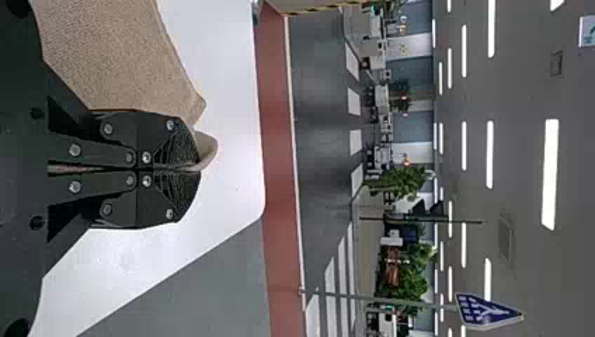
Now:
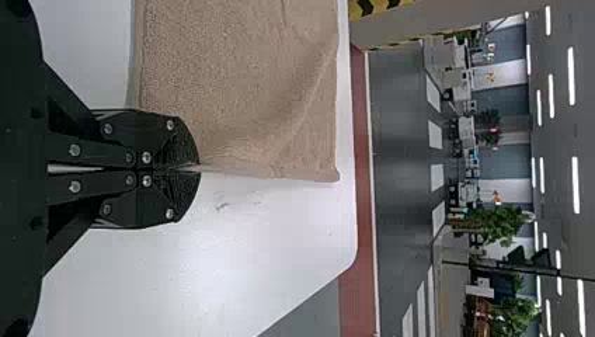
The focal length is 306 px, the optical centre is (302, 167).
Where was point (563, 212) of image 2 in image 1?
[455, 169]
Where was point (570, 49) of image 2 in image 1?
[464, 26]
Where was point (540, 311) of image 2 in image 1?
[436, 251]
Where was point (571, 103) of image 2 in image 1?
[464, 75]
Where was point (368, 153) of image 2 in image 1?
[289, 119]
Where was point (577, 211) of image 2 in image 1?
[464, 167]
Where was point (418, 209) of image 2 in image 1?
[338, 172]
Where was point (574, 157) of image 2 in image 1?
[464, 122]
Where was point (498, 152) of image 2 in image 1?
[408, 118]
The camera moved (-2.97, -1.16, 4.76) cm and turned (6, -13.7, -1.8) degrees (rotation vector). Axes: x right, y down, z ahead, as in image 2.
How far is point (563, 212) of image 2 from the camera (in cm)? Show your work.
In image 1: (455, 169)
Lens distortion: small
Corrected for the turn = (455, 169) rotated by (-6, 13.7, 1.8) degrees = (562, 211)
Parallax in x = 562 - 563 = -1 px, too small to triangulate
Estimated depth: about 798.9 cm
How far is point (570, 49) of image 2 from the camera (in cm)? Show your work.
In image 1: (464, 26)
Lens distortion: small
Corrected for the turn = (464, 26) rotated by (-6, 13.7, 1.8) degrees = (568, 49)
Parallax in x = 568 - 570 = -2 px, too small to triangulate
Estimated depth: about 683.0 cm
